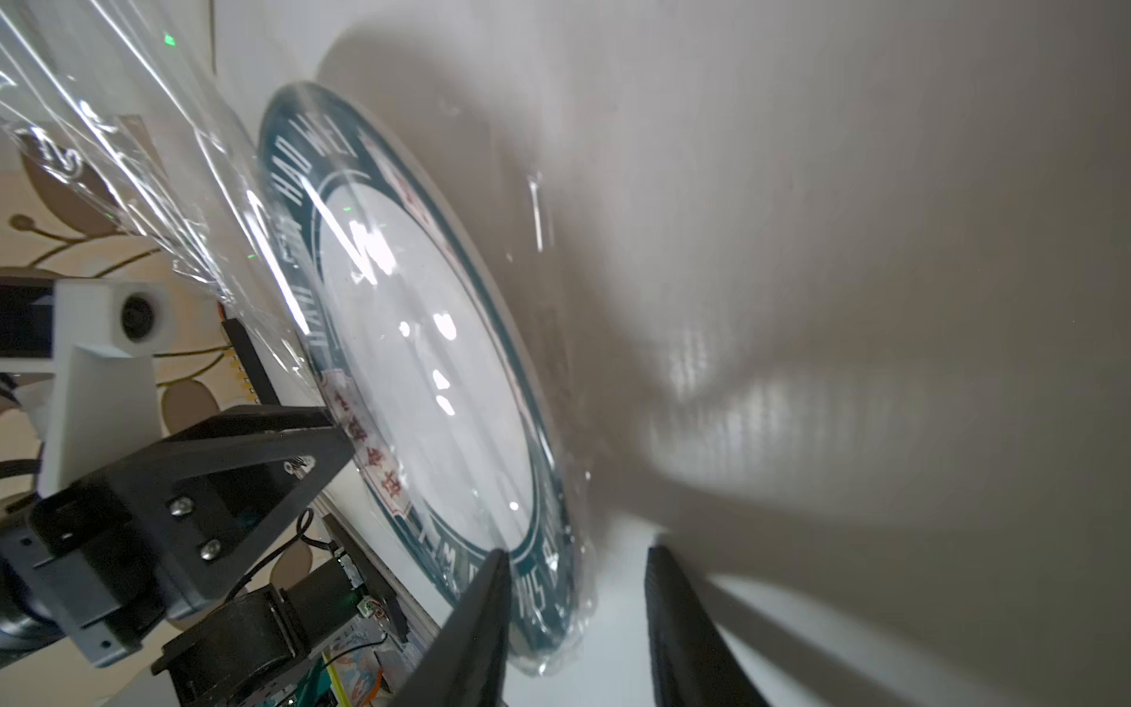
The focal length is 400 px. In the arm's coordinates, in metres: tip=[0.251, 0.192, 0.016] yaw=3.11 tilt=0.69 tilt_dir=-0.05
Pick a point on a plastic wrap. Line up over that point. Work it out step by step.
Plastic wrap: at (308, 222)
Spot straight below the gripper: (603, 538)
Offset right in the picture ≈ -0.120 m
Offset up in the picture ≈ 0.064 m
Picture right, in the arm's axes = (cos(yaw), sin(yaw)) = (cos(3.11), sin(3.11)) = (-1.000, 0.032)
Picture up, in the arm's axes = (-sin(yaw), cos(yaw)) = (-0.032, -1.000)
Move = offset right × picture right + offset up × picture up = -0.120 × (-1.000, 0.032) + 0.064 × (-0.032, -1.000) = (0.118, -0.068) m
Goal = tip + move = (0.251, 0.192) + (0.118, -0.068) = (0.369, 0.124) m
Length of the move = √(0.118² + (-0.068)²) = 0.136 m
Lined up before the move (within 0.02 m)? 0.136 ≥ 0.02, so no
